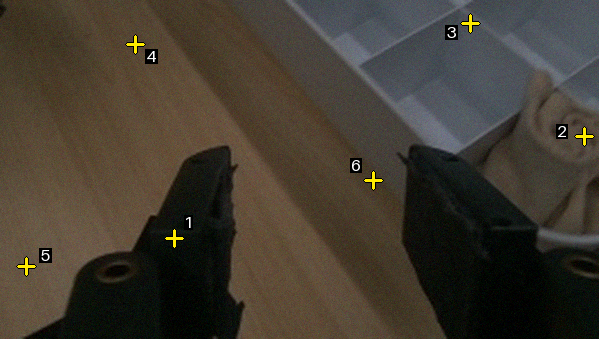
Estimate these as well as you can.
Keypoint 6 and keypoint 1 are 20.5 centimetres apart.
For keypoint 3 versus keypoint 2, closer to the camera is keypoint 2.
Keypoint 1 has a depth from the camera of 7.0 centimetres.
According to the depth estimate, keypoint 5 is 25.3 centimetres from the camera.
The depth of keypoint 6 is 26.7 centimetres.
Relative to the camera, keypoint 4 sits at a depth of 32.3 centimetres.
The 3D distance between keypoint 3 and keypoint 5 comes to 26.2 centimetres.
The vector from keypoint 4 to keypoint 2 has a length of 26.7 centimetres.
